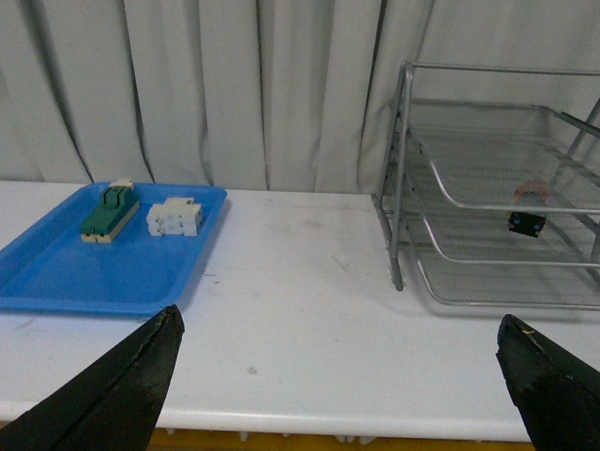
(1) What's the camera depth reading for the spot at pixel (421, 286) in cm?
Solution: 52.0
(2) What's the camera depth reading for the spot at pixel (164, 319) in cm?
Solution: 9.0
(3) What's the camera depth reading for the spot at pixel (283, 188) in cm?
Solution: 75.9
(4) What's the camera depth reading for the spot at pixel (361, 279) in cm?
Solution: 53.3
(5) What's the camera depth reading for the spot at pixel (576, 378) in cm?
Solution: 7.5
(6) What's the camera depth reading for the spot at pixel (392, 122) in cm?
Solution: 61.1
